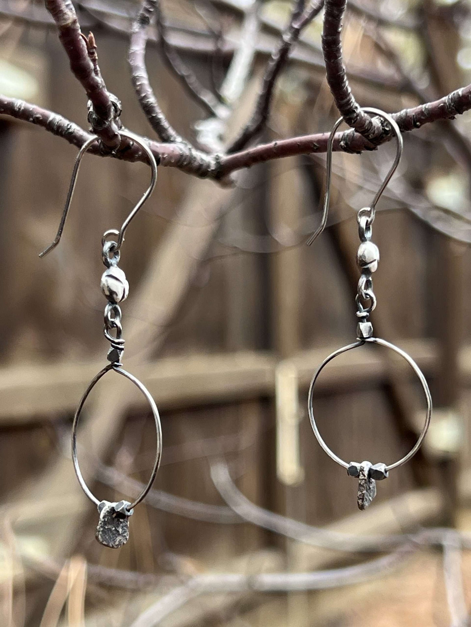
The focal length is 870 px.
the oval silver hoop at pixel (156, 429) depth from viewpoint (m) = 0.12
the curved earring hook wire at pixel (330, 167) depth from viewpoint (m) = 0.12
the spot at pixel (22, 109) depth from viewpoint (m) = 0.12
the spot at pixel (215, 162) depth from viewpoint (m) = 0.14
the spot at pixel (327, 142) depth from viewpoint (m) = 0.12
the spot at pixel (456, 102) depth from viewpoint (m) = 0.11
